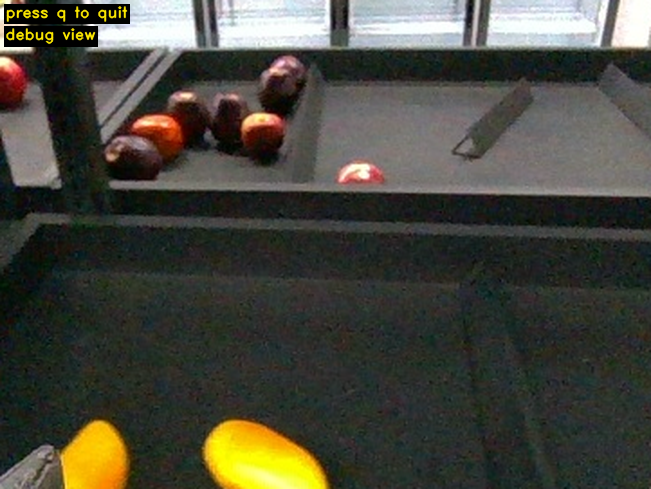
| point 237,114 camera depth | 1221 millimeters |
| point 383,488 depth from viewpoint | 584 millimeters |
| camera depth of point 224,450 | 560 millimeters |
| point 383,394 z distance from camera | 692 millimeters |
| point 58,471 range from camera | 93 millimeters |
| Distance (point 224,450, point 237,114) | 765 millimeters |
